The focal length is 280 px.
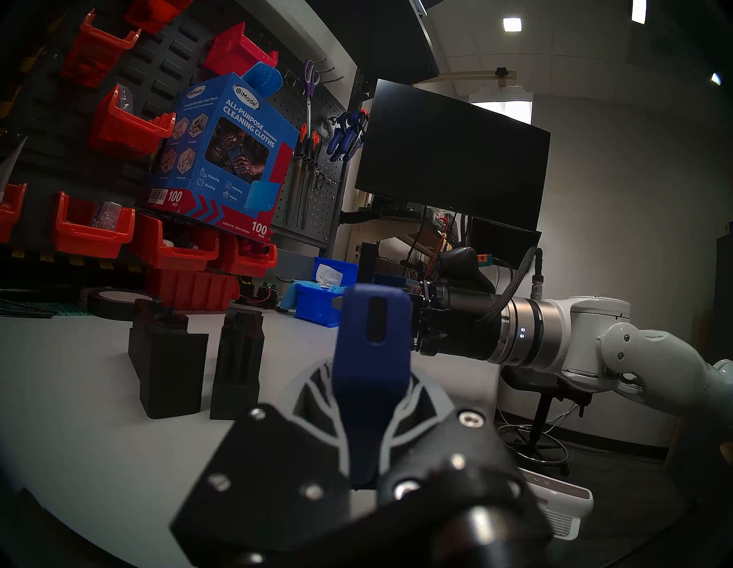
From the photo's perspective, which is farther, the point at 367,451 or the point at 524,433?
the point at 524,433

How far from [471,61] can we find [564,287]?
2147 millimetres

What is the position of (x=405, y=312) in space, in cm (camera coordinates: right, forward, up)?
(1.2, 8.5, -0.8)

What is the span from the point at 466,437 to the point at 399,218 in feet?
3.860

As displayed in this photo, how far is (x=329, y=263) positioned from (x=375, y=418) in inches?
32.74

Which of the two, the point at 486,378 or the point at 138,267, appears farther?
the point at 138,267

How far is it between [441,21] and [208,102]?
2.476 meters

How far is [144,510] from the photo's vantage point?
0.088 m

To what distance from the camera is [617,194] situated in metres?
2.003

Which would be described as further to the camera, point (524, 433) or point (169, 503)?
point (524, 433)

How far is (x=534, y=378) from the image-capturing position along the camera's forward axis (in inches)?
57.18

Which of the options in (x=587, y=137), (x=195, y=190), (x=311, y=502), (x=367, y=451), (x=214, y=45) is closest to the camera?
(x=311, y=502)

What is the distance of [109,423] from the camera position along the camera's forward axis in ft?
0.444

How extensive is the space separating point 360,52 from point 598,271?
7.768ft

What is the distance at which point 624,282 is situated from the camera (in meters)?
1.951

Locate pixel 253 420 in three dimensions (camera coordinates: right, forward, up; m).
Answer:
(-0.031, 0.073, -0.037)

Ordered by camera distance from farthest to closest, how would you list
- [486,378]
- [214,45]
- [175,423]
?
1. [214,45]
2. [486,378]
3. [175,423]

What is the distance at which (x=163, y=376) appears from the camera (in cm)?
16.0

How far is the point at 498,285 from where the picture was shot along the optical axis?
232.5 centimetres

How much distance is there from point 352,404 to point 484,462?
0.042m

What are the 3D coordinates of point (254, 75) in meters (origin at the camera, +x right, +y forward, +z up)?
(-0.194, 0.431, 0.366)

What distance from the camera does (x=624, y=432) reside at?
1.824 meters

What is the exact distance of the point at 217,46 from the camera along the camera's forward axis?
1.580 ft
